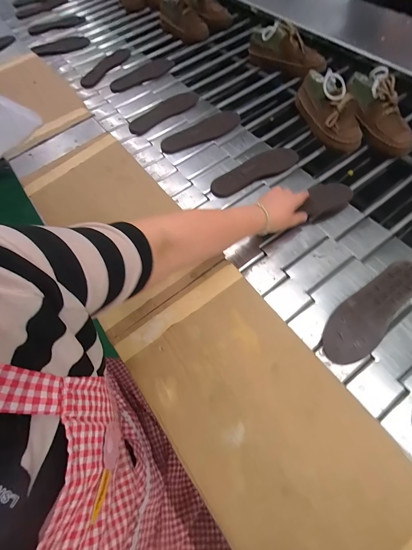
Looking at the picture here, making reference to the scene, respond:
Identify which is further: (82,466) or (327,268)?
(327,268)

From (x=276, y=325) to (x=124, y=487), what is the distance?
30.2cm

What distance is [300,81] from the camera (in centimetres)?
71.0

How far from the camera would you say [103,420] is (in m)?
0.258

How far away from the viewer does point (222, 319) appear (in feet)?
1.388

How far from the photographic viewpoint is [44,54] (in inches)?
37.70

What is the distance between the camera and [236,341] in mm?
407

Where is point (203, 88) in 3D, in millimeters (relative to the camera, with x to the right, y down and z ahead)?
(-8, -565, 768)

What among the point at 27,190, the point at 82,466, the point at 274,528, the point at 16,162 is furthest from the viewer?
the point at 16,162

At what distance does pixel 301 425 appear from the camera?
1.148 ft

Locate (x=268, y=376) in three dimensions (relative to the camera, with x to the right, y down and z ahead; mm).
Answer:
(95, 153, 381)

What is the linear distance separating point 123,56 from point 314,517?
4.285 ft

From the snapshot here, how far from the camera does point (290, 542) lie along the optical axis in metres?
0.303

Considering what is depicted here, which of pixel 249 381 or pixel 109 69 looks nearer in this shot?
pixel 249 381

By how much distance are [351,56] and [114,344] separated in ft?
3.502

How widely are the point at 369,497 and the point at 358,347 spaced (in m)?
0.196

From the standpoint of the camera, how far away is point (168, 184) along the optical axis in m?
0.624

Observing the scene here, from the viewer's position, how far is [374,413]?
0.385 m

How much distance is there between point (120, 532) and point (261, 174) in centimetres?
64.7

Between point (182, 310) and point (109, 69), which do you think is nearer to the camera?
point (182, 310)

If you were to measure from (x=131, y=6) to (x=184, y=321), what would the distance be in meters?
1.396

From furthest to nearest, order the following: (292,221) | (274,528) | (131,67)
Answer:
(131,67), (292,221), (274,528)

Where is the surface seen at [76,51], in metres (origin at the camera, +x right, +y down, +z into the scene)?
(-0.481, -0.829, 0.939)
